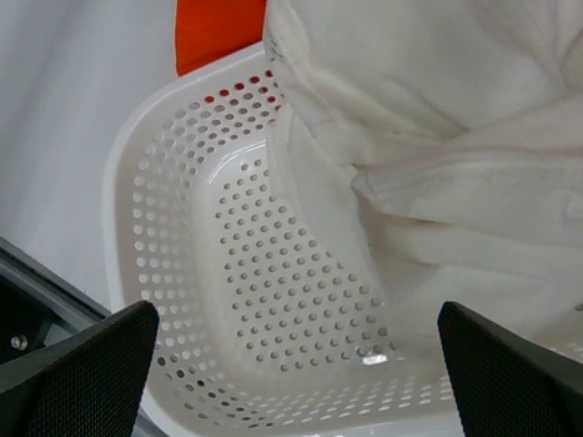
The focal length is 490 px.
Input: How far past the fingertips, in the pointing direction, is the white basket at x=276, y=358?
Output: Roughly 84 mm.
Input: Is the gripper currently to the right of the white basket, so that it must move left?
Output: Yep.
